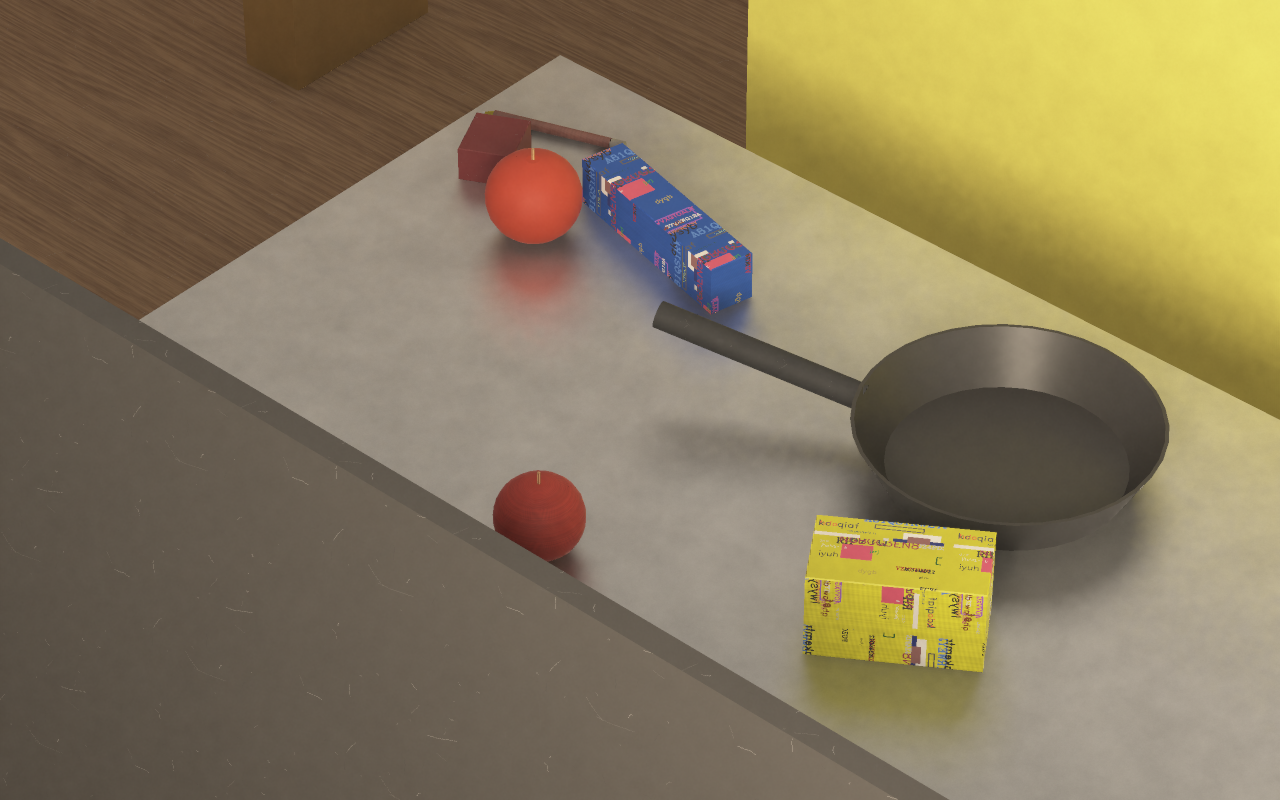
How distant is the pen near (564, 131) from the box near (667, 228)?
0.21 meters.

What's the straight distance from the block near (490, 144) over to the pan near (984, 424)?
0.51 meters.

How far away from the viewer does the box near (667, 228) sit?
3.37 meters.

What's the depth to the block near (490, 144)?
3.48 meters.

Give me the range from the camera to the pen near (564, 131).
3.54 meters.

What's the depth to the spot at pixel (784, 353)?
3.23 meters.

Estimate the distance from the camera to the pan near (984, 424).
3.24 meters.

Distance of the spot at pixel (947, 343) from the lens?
3.27 meters.

